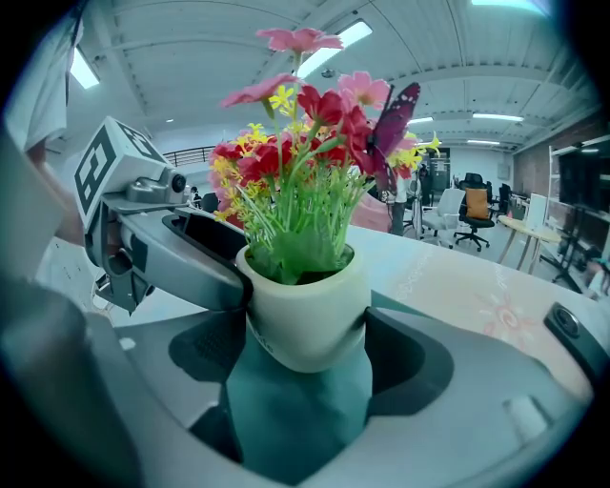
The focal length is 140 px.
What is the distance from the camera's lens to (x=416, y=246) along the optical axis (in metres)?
0.296

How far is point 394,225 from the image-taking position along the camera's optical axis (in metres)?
1.555

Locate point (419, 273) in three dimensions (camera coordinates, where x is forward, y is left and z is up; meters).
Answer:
(0.206, -0.196, -0.059)

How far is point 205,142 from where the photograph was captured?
558.7 cm

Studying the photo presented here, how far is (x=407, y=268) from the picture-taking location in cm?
22.6

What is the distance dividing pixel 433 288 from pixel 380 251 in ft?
0.476

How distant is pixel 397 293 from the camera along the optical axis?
17.6cm

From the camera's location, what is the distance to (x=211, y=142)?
5694mm

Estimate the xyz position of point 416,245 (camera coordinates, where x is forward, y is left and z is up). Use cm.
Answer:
(30.2, -26.9, -1.7)

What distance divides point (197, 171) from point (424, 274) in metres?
9.247

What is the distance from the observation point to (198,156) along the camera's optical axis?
6084 mm

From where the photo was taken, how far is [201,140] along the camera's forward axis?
544.4cm

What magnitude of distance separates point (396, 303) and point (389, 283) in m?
0.060

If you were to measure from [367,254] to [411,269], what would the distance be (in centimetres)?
9.5

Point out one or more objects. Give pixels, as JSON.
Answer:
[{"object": "tray", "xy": [296, 411]}]
